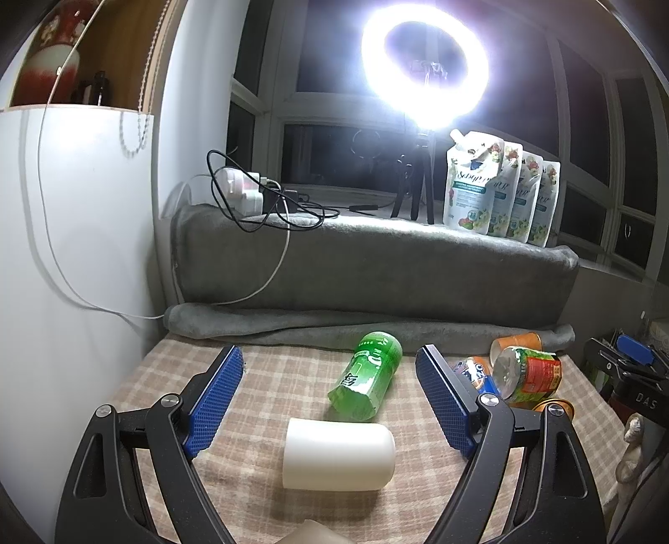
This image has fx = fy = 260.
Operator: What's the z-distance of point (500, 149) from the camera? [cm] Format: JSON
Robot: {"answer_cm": 40.0}
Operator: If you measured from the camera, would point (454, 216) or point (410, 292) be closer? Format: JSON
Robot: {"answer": "point (410, 292)"}
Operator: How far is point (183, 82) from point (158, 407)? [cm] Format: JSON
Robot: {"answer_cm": 56.8}
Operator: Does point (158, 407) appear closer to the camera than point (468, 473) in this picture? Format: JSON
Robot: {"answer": false}
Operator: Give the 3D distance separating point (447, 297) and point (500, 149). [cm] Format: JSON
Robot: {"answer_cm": 33.9}
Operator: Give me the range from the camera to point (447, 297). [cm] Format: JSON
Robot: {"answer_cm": 41.1}
